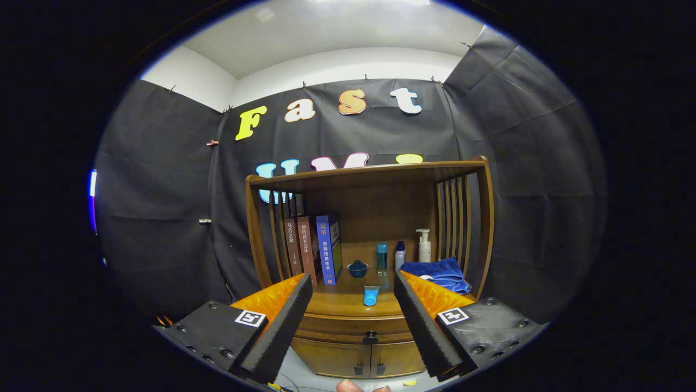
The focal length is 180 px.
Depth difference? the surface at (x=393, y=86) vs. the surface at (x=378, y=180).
516 mm
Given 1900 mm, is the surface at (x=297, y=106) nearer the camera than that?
Yes
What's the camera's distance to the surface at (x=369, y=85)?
1036 mm
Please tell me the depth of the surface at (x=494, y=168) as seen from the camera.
735 mm
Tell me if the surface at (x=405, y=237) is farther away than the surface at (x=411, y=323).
Yes
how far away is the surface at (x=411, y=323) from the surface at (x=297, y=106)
1406 mm
